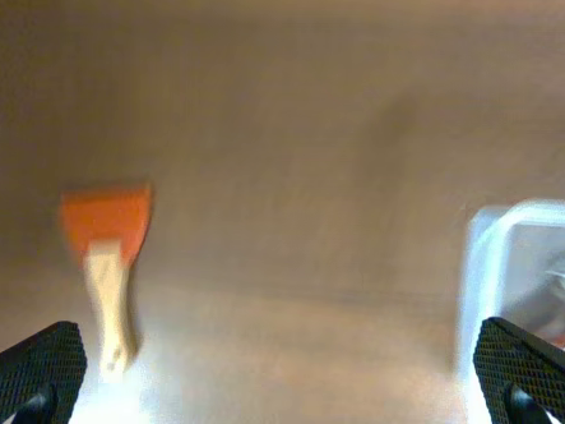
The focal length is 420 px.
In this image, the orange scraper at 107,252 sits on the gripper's left.
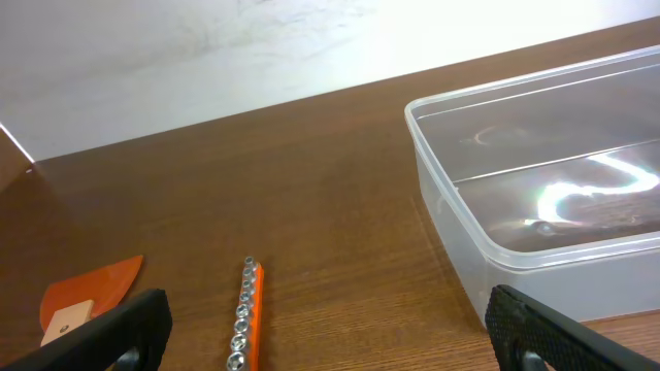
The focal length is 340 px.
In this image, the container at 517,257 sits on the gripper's right.
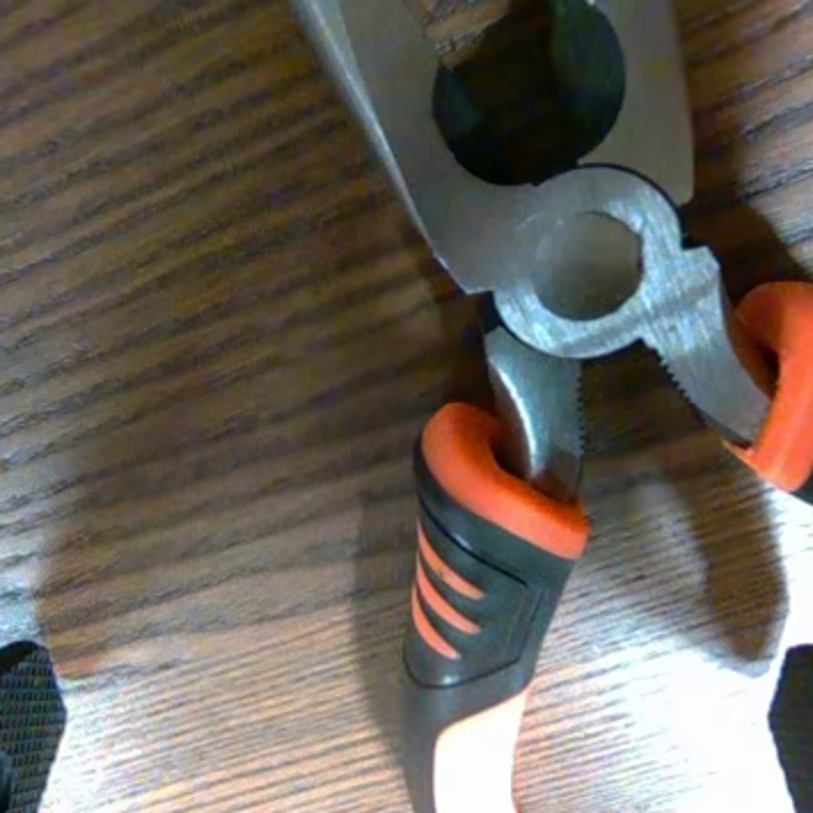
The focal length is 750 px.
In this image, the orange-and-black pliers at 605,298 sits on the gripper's right.
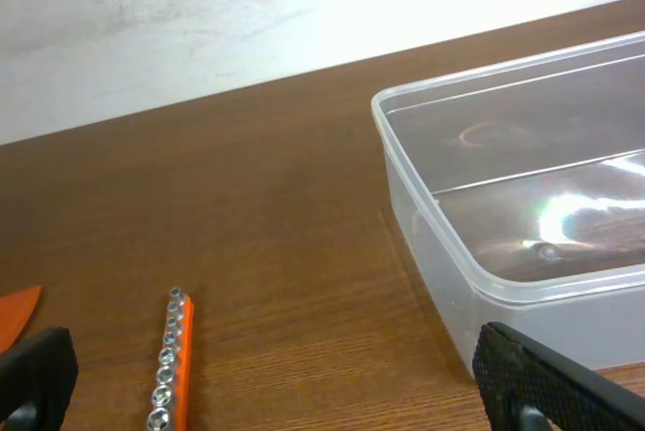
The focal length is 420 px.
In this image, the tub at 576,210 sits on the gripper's right.
